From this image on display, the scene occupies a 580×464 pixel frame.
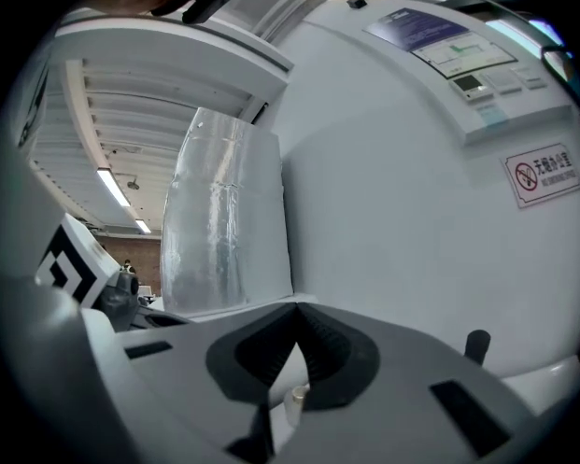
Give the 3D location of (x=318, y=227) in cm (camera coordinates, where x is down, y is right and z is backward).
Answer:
(-1.6, 9.4, -46.9)

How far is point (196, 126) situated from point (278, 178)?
13.33 inches

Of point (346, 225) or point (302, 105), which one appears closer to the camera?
point (346, 225)

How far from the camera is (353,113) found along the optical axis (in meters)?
0.380

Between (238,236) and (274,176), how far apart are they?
266 mm

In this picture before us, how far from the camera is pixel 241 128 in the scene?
0.457 m

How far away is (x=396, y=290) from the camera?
10.52 inches

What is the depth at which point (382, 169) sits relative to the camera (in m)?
0.316

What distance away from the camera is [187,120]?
1110mm

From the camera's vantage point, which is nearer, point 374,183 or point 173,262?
point 173,262

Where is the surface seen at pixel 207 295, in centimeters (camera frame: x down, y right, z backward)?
(14.7, -19.2, -28.7)

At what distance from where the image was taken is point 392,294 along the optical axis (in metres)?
0.273

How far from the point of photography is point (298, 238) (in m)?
0.535

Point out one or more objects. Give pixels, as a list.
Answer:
- bottle (296, 394)

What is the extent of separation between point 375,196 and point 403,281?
0.220m

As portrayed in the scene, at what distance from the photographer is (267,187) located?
472 mm

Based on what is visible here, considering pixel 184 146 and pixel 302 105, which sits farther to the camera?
pixel 302 105

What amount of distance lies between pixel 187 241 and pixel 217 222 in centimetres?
8.7
